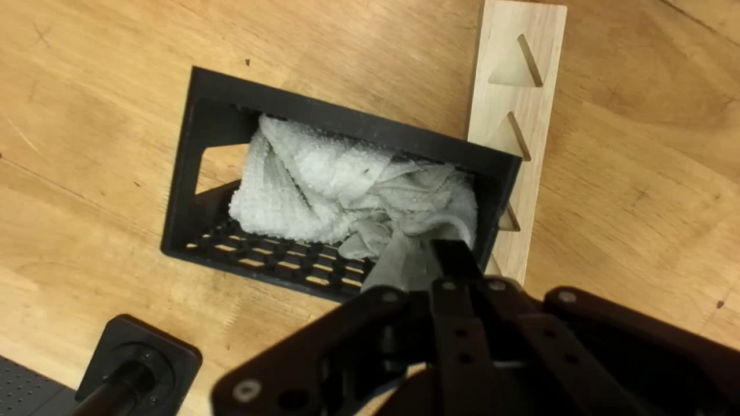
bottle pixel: Not in the image
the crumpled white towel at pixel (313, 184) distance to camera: 193 mm
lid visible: No
